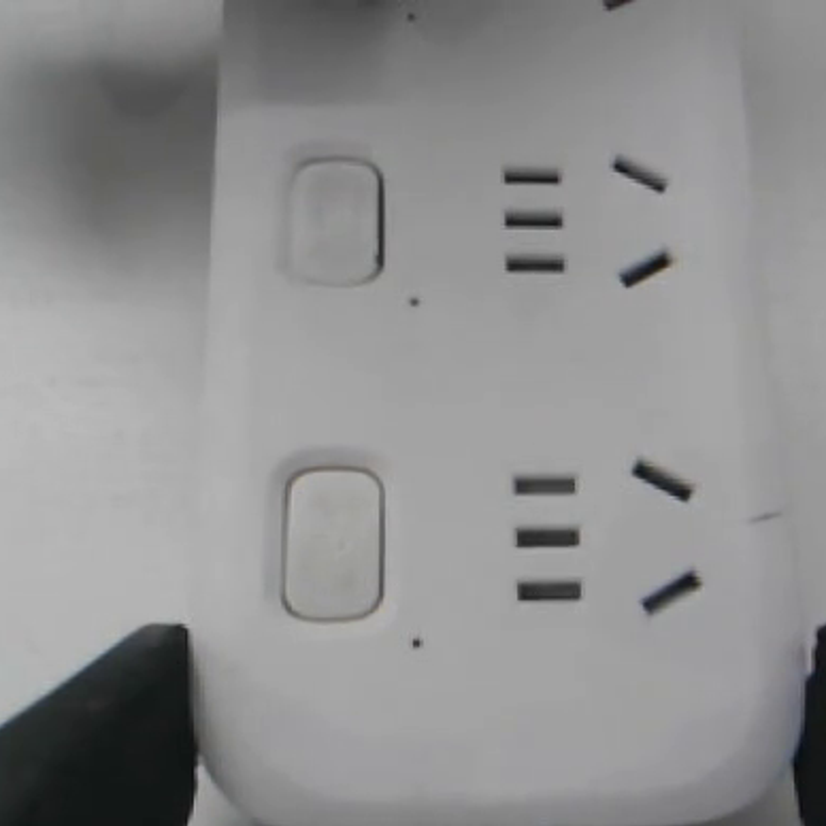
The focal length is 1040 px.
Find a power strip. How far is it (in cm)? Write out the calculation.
Position in the image: (497, 607)
Edges: (205, 419), (769, 419)
Size in the image = 769 - 205 = 564 px
Actual size ~ 7.0 cm
Depth = focal length * actual size / size in the image = 1040 * 7.0 / 564 = 12.9 cm
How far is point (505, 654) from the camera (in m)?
0.120
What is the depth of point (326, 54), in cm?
14.5
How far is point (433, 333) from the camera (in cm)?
13.2
